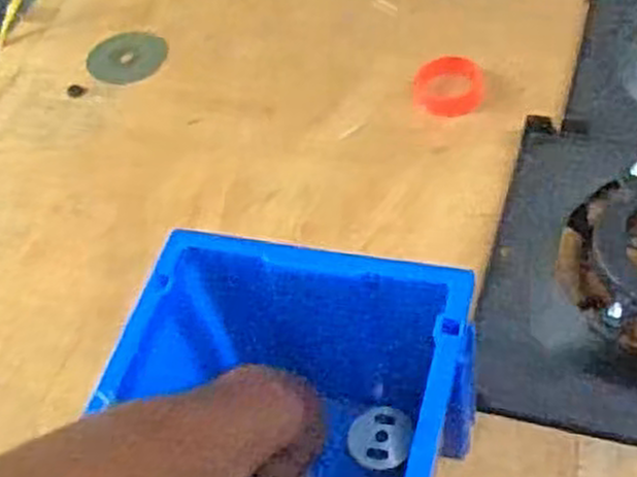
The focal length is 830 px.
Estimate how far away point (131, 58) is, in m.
0.935
